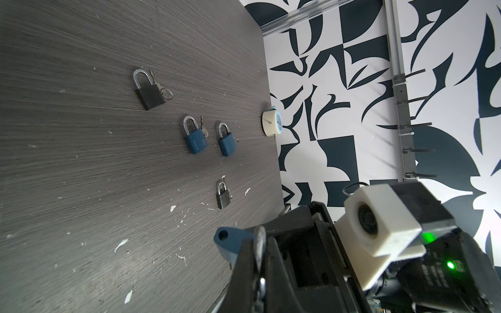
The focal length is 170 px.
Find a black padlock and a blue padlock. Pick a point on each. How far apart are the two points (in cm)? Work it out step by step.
Black padlock: pixel (223, 196), depth ≈ 37.8 cm
Blue padlock: pixel (227, 141), depth ≈ 40.1 cm
Offset across the image ≈ 11.1 cm
Depth offset = 40.1 − 37.8 = 2.3 cm
Distance = √(offset across the image² + depth offset²) = √(11.1² + 2.3²) = 11.3 cm
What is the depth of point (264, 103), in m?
0.666
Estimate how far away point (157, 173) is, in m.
0.260
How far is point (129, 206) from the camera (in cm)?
22.3
